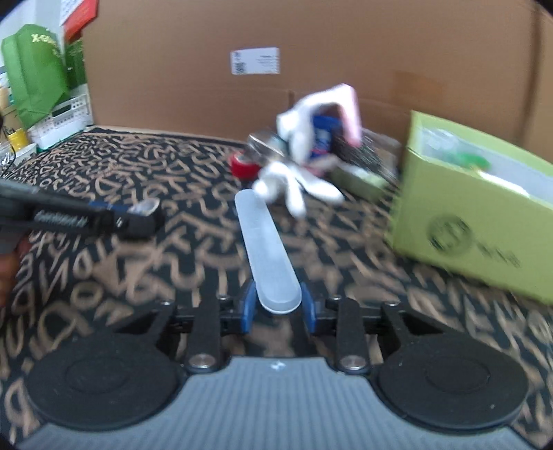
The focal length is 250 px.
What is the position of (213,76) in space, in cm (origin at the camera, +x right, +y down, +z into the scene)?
(-9.6, -25.8, 37.3)

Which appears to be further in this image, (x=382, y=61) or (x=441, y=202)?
(x=382, y=61)

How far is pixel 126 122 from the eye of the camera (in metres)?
0.526

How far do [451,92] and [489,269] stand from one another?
0.238 meters

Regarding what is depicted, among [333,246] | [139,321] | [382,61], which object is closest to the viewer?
[139,321]

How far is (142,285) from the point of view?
0.178m

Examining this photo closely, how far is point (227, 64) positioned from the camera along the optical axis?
35.2 cm

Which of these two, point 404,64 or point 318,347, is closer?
point 318,347

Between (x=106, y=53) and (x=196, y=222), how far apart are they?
0.575 metres

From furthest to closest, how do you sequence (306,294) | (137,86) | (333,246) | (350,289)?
(137,86), (333,246), (350,289), (306,294)

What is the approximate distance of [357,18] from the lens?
24.2 cm

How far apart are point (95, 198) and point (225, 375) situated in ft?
1.044

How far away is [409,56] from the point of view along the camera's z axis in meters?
0.247

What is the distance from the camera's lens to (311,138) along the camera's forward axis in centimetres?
26.7

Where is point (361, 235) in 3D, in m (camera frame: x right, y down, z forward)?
(0.083, 0.004, 0.231)

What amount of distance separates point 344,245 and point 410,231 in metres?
0.059

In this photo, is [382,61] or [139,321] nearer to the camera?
[139,321]

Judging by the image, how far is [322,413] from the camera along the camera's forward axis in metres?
0.042

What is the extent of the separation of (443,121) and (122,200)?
0.413 m

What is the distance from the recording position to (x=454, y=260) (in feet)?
0.597

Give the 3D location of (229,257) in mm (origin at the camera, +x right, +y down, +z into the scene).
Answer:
(-33, 21, 206)

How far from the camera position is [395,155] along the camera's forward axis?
0.316 meters

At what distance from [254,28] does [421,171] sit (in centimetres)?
32.2
